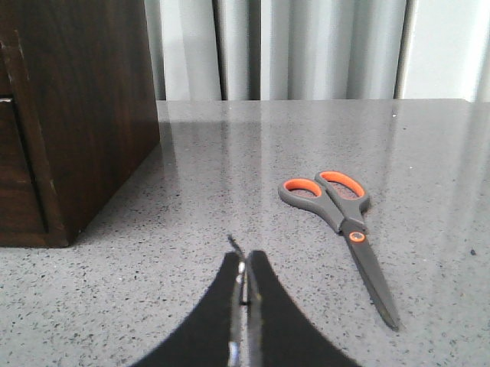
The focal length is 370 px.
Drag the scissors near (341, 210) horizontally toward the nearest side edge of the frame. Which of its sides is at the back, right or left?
left
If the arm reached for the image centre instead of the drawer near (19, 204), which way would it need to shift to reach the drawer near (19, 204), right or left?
left
